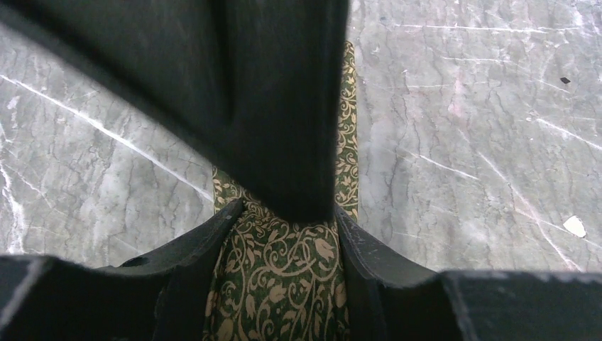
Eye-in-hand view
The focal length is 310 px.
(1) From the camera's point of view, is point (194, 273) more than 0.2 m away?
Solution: no
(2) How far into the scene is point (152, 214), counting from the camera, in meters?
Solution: about 0.159 m
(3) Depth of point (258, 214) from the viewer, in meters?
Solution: about 0.122 m
